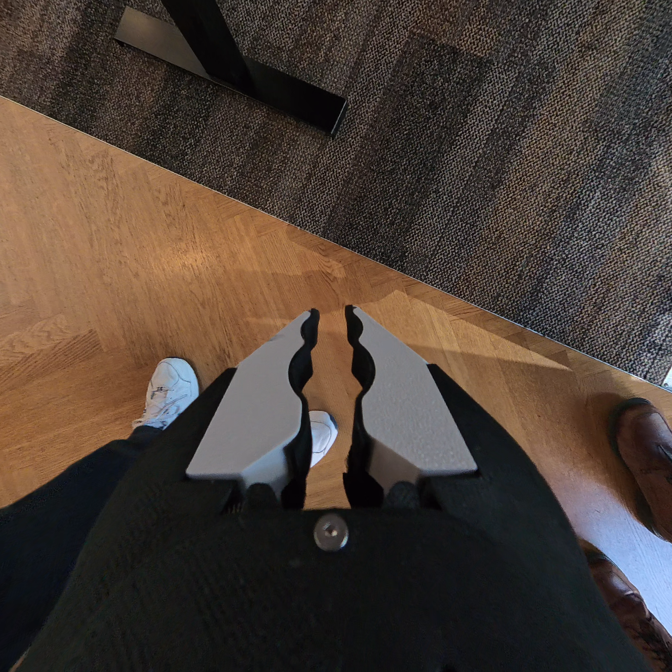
(1) Length of the straight line joining the surface at 97,78 and the surface at 611,216?
Solution: approx 1211 mm
(2) In the actual world, the surface at 322,91 is how far from the surface at 36,111?
Solution: Somewhere around 720 mm.
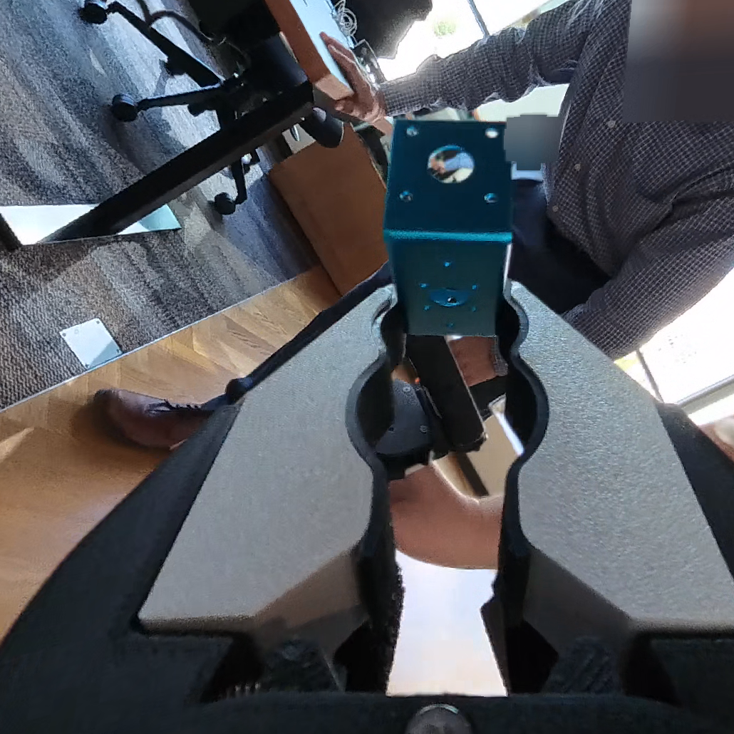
(3) Length of the straight line joining the surface at 701,306 and the surface at 628,440?
Solution: approx 3392 mm
(4) In the actual world, the surface at 591,252 is how far from the surface at 353,138?
Solution: Somewhere around 1801 mm.
